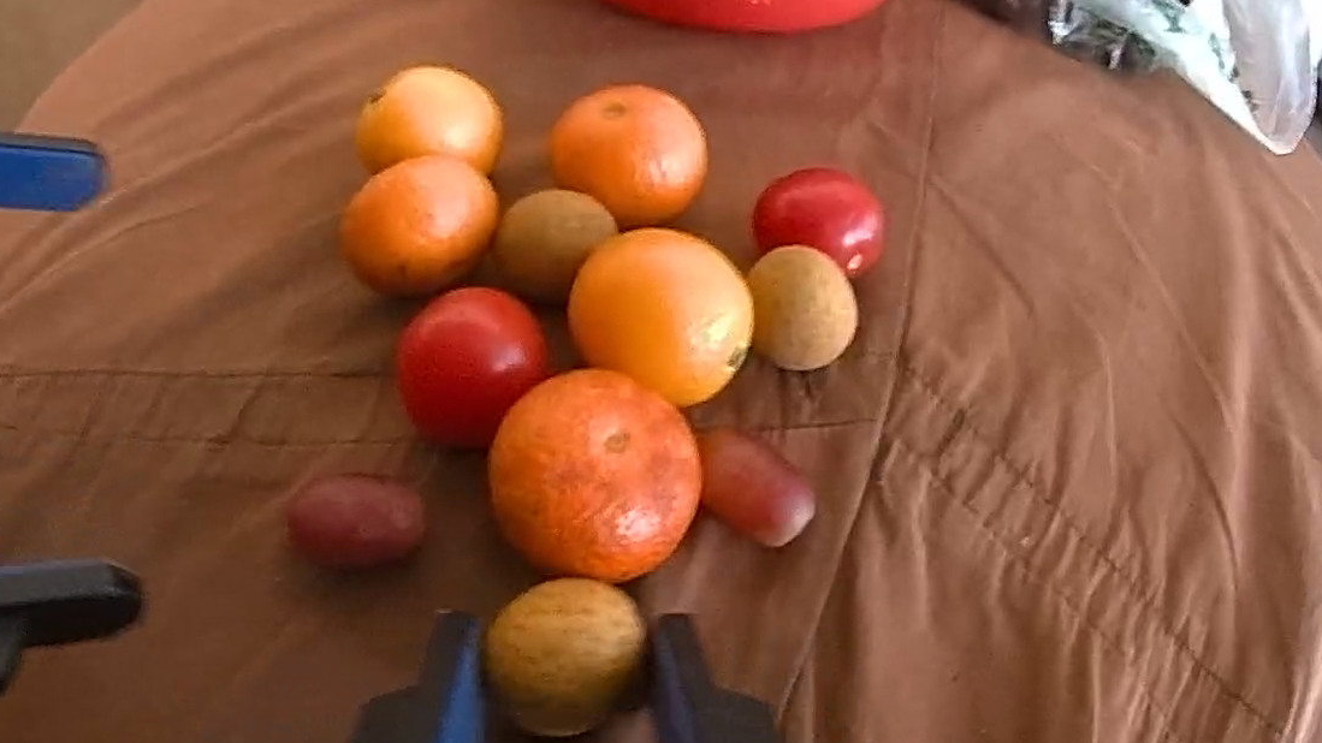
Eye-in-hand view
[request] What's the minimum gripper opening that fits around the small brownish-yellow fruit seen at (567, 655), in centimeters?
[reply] 2.5 centimeters
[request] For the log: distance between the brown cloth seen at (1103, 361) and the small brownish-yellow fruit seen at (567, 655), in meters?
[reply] 0.158 meters
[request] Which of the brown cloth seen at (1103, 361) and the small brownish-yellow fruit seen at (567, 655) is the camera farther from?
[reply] the brown cloth
